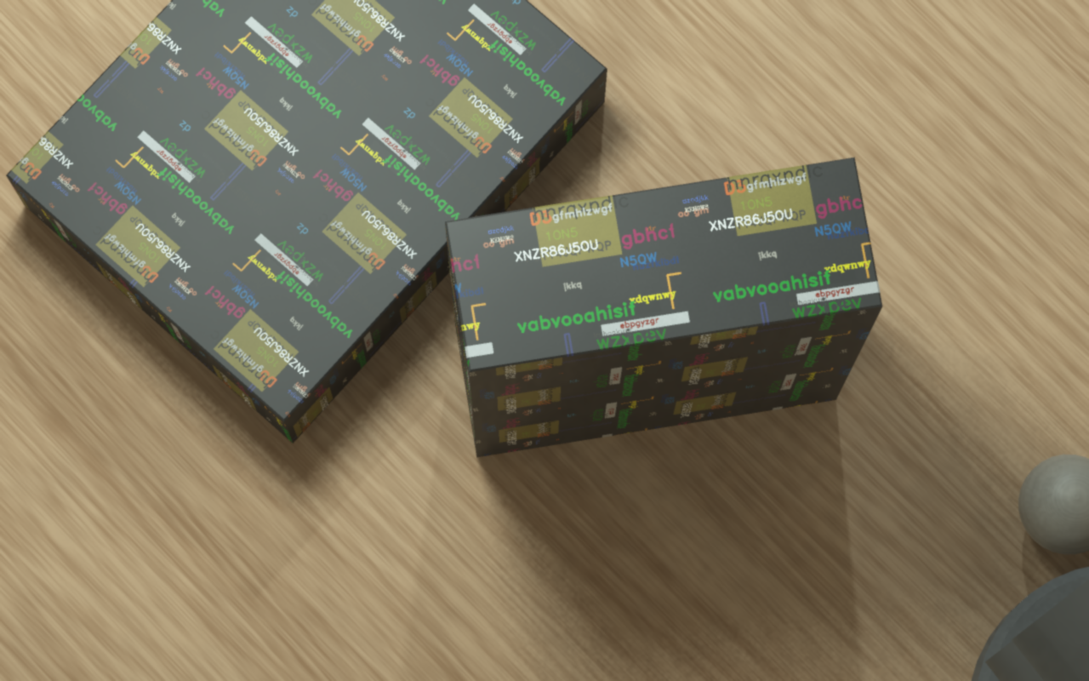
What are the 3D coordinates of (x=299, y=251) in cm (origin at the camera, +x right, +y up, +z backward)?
(-10.4, 3.8, -141.5)

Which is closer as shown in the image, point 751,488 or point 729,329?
point 729,329

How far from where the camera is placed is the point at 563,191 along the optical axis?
1478mm

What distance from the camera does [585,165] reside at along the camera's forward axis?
4.856ft

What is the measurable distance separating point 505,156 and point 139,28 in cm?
18.8

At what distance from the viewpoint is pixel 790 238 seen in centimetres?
127.3

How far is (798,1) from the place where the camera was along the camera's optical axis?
4.907 ft

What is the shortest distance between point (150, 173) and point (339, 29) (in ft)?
0.334

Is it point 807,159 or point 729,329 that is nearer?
point 729,329

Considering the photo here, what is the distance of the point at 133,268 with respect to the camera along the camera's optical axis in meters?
1.413

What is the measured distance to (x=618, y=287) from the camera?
126.8 cm

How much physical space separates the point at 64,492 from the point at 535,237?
291 millimetres

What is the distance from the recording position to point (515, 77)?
4.693 feet

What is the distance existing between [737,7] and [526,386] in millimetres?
267

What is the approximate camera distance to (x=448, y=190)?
1.420m

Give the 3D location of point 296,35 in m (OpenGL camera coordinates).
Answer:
(-0.106, 0.131, -1.434)
